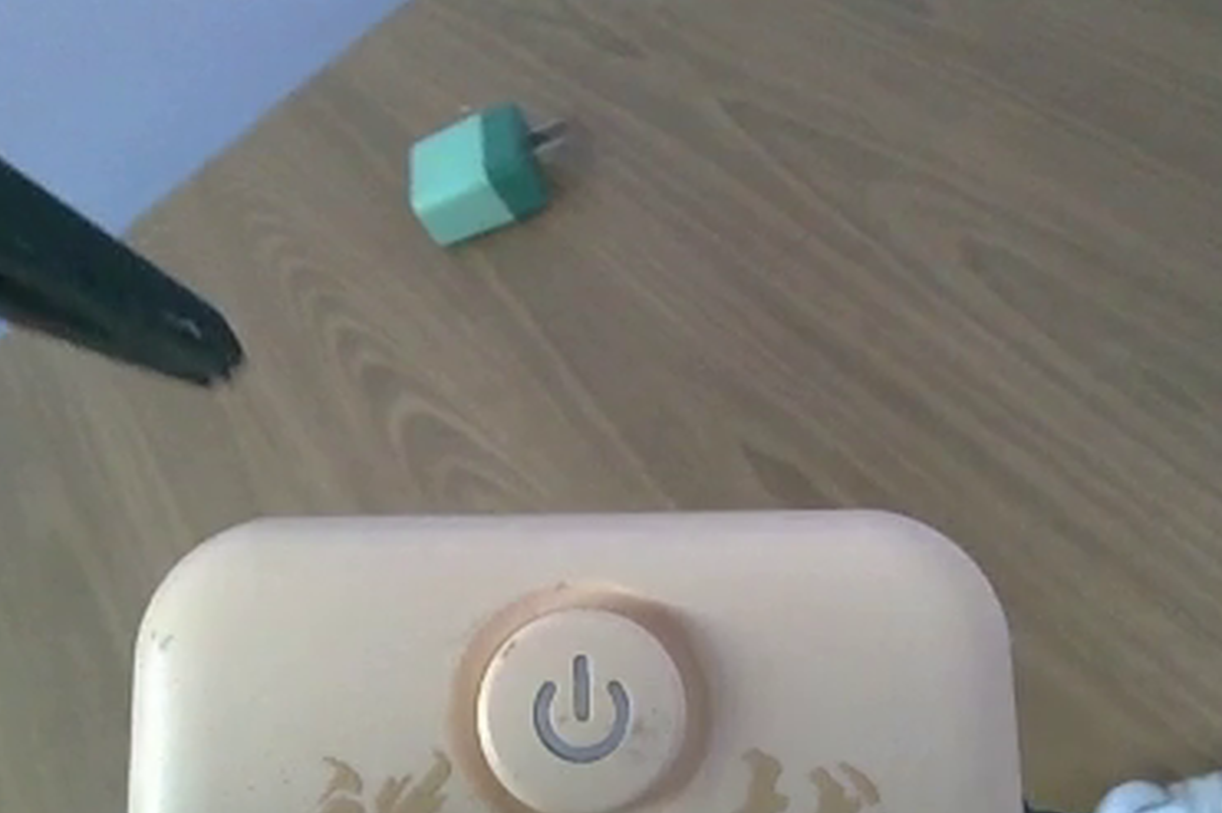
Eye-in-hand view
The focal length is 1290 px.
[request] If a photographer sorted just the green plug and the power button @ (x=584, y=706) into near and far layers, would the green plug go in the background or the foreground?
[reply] The background.
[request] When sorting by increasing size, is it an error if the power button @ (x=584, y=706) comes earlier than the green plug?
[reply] No.
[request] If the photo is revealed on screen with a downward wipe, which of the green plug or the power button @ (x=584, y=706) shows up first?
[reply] The green plug.
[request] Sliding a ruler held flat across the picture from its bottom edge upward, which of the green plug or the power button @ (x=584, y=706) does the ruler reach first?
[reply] The power button.
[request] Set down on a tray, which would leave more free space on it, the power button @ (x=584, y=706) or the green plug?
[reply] The power button.
